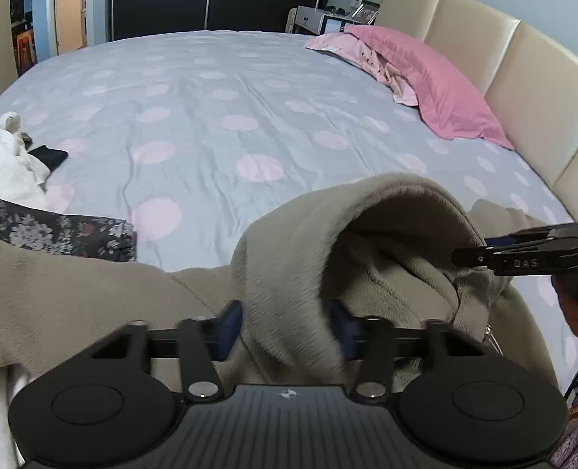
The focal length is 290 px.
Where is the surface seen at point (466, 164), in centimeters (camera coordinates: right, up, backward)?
(46.1, 18.4, -61.9)

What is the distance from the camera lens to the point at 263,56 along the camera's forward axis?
33.79 inches

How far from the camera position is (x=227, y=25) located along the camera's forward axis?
70.80 inches

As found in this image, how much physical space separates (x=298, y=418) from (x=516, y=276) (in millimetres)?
542

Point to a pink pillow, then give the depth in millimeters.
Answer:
(432, 83), 725 millimeters

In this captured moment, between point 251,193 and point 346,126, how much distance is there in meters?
0.33

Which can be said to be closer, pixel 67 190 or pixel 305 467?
pixel 305 467

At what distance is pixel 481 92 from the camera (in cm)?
89.9

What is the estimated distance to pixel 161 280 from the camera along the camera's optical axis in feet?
0.69

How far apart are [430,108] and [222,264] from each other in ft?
2.58

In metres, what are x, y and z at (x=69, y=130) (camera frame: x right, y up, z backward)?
(-0.450, 0.214, -0.424)

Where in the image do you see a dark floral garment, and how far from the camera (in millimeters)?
[57, 232], 241 millimeters

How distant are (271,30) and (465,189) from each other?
86.91 inches

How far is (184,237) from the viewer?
30.7 cm

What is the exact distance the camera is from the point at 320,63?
908 millimetres

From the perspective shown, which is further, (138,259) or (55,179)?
(55,179)

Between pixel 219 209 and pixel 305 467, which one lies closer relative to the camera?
pixel 305 467

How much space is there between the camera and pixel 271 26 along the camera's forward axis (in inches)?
75.40

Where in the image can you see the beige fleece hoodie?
(298,258)

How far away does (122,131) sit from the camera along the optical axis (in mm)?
435

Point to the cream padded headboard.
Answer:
(516, 63)
